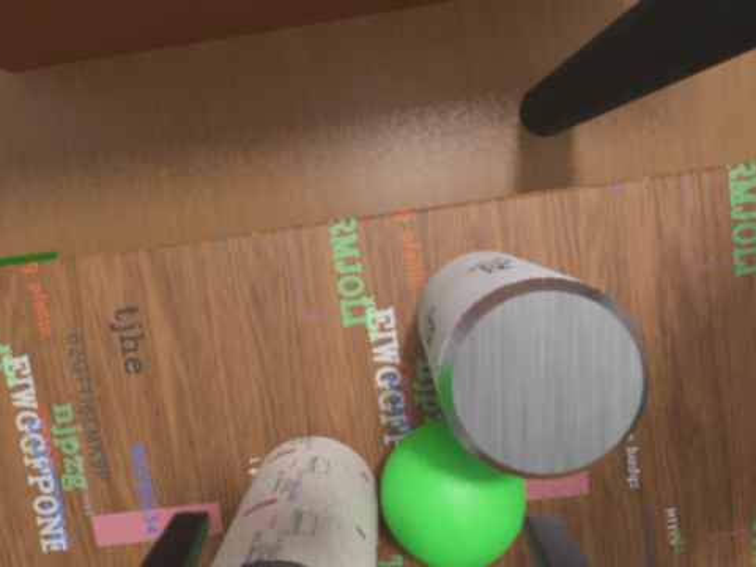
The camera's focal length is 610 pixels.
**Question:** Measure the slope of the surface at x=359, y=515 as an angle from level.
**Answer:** 90°.

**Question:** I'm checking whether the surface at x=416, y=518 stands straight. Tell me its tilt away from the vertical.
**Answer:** 56°.

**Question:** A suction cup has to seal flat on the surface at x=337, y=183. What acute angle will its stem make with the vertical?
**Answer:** 0°.

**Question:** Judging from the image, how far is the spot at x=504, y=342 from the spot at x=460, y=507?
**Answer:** 10.0 centimetres.

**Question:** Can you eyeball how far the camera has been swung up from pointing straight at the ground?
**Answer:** 7°.

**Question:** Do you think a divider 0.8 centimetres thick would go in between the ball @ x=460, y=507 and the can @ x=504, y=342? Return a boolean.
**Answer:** True

